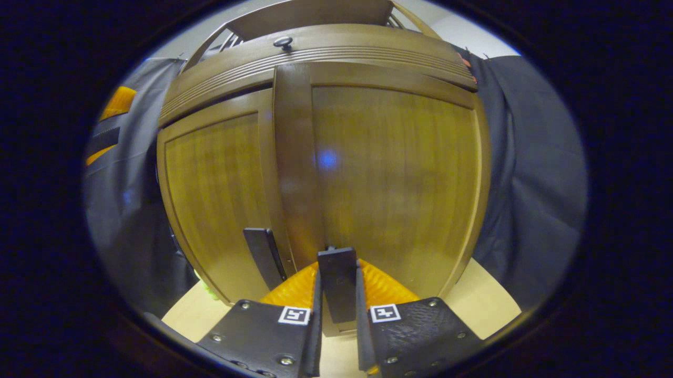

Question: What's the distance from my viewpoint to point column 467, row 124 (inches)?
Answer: Point column 467, row 124 lies at roughly 5.5 in from the camera.

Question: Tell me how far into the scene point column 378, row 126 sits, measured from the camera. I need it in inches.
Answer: Point column 378, row 126 appears at a camera distance of 5.8 in.

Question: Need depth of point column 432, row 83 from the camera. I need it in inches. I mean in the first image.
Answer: From the lens, point column 432, row 83 is about 5.0 in away.

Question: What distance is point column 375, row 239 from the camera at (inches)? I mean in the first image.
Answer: From where the picture was taken, point column 375, row 239 is about 7.2 in away.

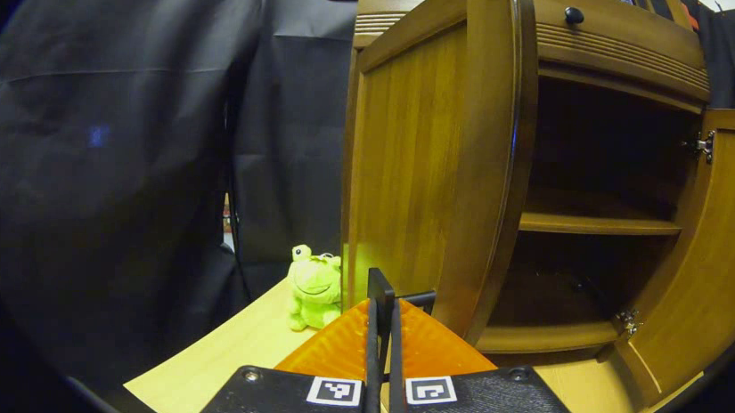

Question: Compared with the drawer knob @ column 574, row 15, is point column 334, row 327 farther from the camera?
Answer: No.

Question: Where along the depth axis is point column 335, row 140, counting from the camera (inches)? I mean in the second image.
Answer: The camera is separated from point column 335, row 140 by 26.4 in.

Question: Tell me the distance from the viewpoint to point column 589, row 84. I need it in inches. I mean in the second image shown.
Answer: The image puts point column 589, row 84 at a depth of 8.1 in.

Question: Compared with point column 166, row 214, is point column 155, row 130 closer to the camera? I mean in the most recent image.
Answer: Yes.

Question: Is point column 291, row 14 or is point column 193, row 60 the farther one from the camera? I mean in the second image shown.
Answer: Checking point column 291, row 14 against point column 193, row 60, the farther from the camera turns out to be point column 291, row 14.

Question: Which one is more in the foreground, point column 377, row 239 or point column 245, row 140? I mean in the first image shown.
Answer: When point column 377, row 239 and point column 245, row 140 are compared by distance to the camera, the closer is point column 245, row 140.

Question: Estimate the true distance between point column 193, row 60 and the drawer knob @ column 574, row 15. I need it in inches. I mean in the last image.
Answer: The distance separating point column 193, row 60 and the drawer knob @ column 574, row 15 is roughly 26.0 in.

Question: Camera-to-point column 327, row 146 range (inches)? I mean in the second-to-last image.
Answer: Point column 327, row 146 sits 6.0 in from the camera.

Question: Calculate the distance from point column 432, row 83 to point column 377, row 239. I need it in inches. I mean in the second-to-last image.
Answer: Taking depth into account, point column 432, row 83 and point column 377, row 239 are 8.6 in apart.

